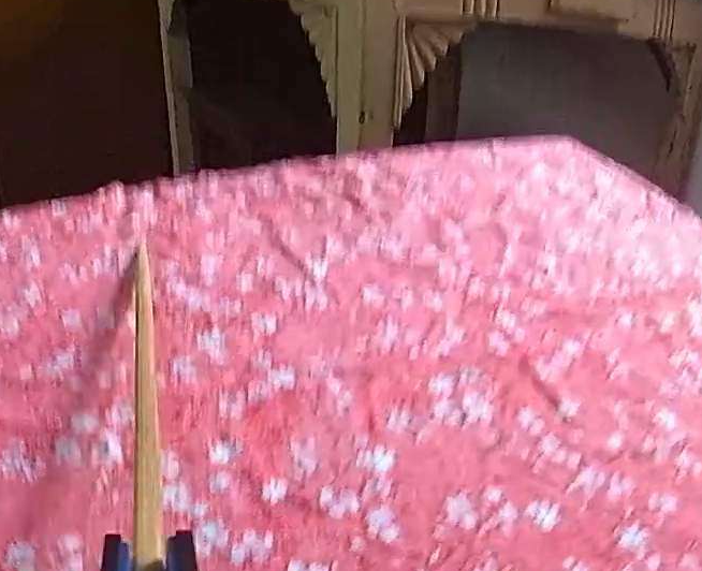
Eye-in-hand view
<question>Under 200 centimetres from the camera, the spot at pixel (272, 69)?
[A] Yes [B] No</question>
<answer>[A] Yes</answer>
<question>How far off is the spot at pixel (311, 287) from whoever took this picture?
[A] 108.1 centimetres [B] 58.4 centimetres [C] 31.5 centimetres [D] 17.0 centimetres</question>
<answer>[C] 31.5 centimetres</answer>
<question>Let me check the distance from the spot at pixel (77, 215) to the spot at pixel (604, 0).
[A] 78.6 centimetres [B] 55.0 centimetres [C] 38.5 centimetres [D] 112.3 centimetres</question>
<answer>[A] 78.6 centimetres</answer>
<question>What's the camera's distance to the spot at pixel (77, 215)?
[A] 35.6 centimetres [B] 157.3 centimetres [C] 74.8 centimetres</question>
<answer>[A] 35.6 centimetres</answer>
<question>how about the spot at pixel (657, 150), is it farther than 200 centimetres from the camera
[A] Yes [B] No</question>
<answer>[B] No</answer>
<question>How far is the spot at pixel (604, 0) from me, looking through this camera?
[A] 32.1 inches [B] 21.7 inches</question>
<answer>[A] 32.1 inches</answer>
